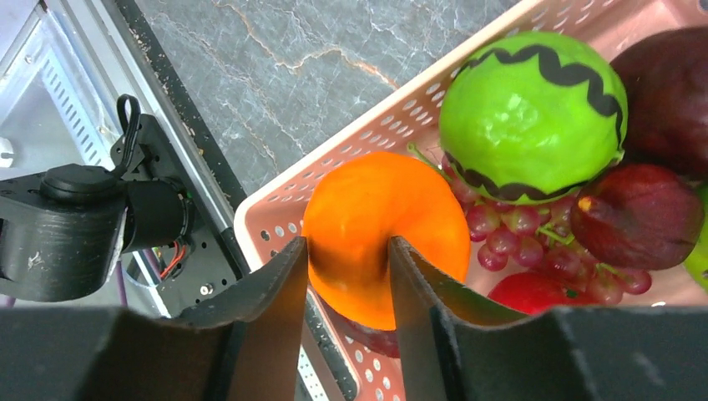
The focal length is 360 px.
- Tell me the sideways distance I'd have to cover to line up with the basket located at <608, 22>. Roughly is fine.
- Approximately 15 cm to the right.
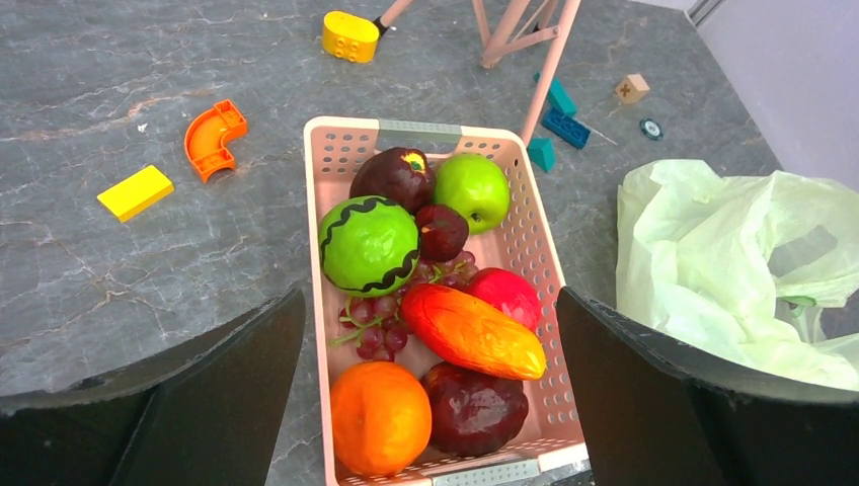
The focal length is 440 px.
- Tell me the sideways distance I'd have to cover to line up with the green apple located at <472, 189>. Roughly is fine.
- Approximately 4 cm to the right.
